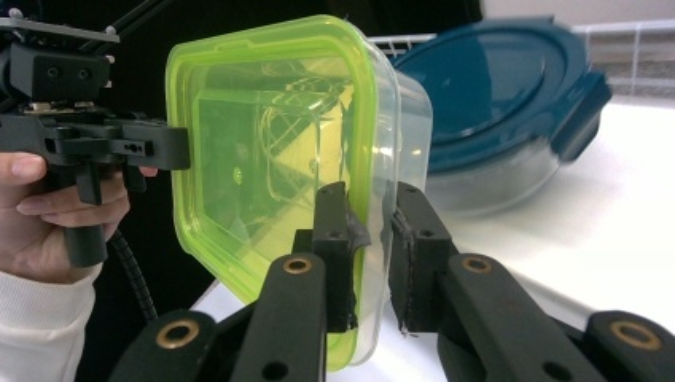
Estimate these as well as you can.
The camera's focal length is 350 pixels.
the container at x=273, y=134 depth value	18.7 cm.
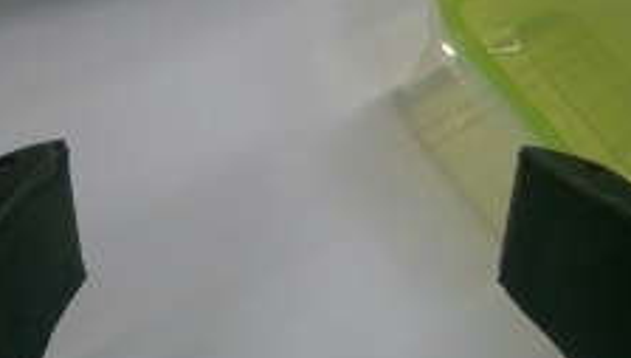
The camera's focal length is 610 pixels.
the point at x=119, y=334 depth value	15.2 cm.
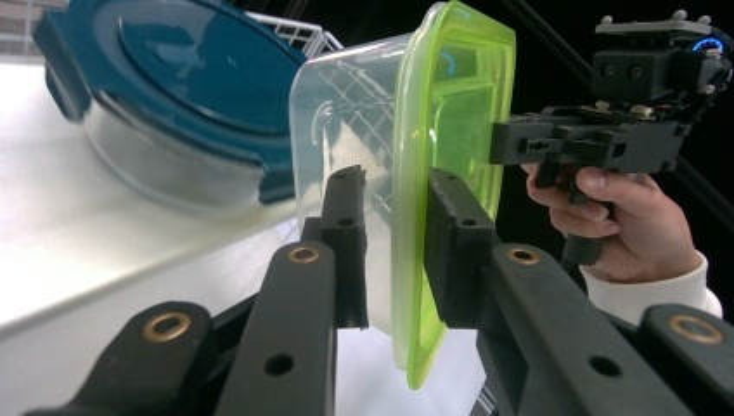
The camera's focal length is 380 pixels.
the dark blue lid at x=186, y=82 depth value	19.4 cm.
